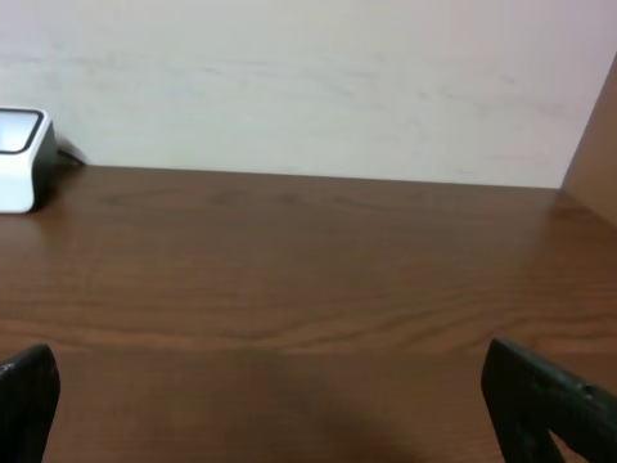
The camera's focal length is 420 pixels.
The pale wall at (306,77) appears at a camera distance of 54.5 centimeters.
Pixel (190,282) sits 37.4 centimeters from the camera.
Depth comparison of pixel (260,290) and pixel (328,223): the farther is pixel (328,223).
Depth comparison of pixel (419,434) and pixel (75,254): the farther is pixel (75,254).
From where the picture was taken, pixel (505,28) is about 55.5 centimeters away.
